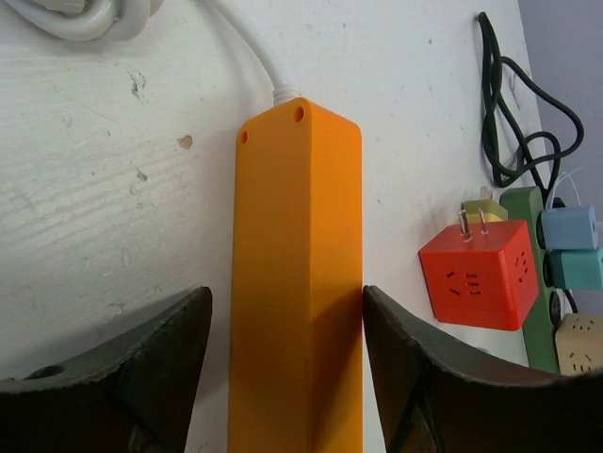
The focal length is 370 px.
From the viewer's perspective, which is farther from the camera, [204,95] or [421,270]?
[421,270]

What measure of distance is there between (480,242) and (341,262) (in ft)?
0.502

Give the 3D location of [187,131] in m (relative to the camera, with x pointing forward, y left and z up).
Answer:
(0.152, 0.050, 0.041)

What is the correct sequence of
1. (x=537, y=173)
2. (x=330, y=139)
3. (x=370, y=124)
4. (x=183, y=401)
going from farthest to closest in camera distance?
1. (x=537, y=173)
2. (x=370, y=124)
3. (x=330, y=139)
4. (x=183, y=401)

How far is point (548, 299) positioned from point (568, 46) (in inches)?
14.46

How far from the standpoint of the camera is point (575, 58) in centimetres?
51.2

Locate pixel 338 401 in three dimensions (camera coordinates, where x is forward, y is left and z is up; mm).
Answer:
(134, -11, -63)

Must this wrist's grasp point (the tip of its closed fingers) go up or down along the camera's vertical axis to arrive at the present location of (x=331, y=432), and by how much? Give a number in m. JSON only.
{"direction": "down", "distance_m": 0.048}

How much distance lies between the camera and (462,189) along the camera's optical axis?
12.91 inches

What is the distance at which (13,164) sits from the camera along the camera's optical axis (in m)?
0.112

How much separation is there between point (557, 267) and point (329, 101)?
329mm

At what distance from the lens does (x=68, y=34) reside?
11.5 cm

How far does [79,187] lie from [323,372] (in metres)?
0.106

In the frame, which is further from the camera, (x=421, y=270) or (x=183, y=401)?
(x=421, y=270)

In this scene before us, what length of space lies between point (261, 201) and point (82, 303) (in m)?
0.073

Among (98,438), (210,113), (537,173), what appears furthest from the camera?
(537,173)

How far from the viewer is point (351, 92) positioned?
22.8 centimetres

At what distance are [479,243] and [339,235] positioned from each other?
15.1cm

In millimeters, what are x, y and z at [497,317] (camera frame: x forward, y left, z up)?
(244, -127, -59)

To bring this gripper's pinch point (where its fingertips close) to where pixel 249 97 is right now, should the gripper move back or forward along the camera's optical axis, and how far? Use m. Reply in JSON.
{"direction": "forward", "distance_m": 0.027}

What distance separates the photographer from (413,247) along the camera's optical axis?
0.876ft

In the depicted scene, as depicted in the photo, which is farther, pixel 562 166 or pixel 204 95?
pixel 562 166

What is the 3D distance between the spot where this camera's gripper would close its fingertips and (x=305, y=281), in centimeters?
2.2

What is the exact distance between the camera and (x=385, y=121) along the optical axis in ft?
0.827

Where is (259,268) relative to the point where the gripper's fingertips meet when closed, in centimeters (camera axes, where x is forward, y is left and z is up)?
(-0.1, 1.1, 0.9)

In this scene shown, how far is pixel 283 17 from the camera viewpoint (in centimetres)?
19.3

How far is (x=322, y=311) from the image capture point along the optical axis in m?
0.131
